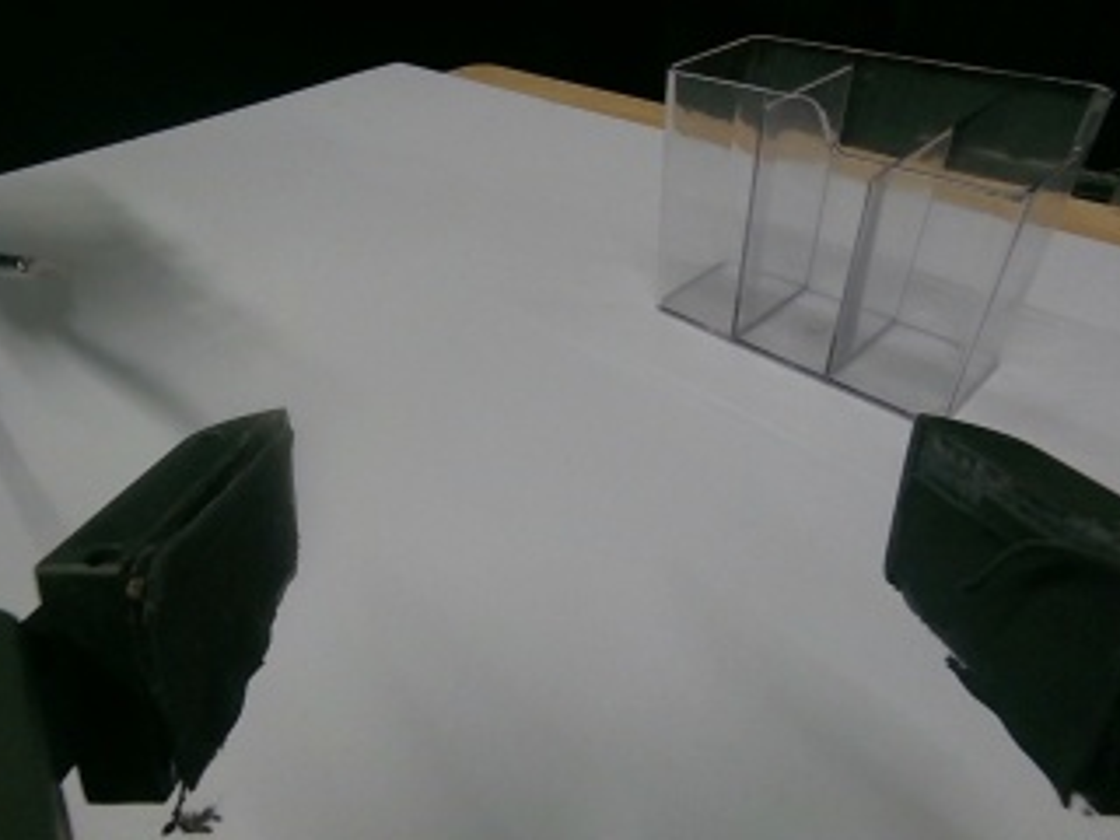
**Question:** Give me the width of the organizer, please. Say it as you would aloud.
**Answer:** Thirteen centimetres

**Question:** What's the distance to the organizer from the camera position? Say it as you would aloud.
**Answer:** Twenty-four centimetres

